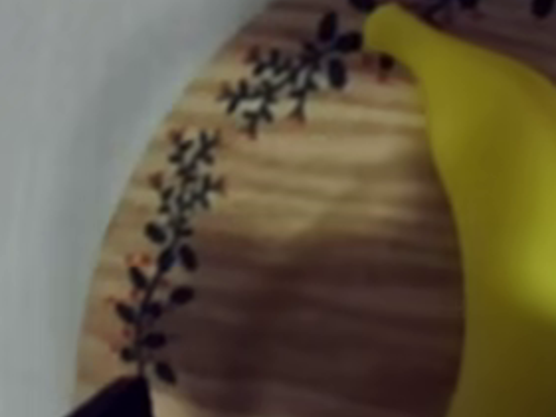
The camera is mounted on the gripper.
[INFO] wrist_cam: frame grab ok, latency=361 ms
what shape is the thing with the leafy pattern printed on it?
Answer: round, with a curved edge
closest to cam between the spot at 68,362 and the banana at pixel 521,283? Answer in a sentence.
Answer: Checking the spot at 68,362 against the banana at pixel 521,283, the one with less depth is the banana at pixel 521,283.
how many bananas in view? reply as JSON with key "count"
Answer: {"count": 1}
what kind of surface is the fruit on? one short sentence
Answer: It's on a wood-grain surface decorated with dark leafy sprigs.
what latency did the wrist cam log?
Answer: 361 ms
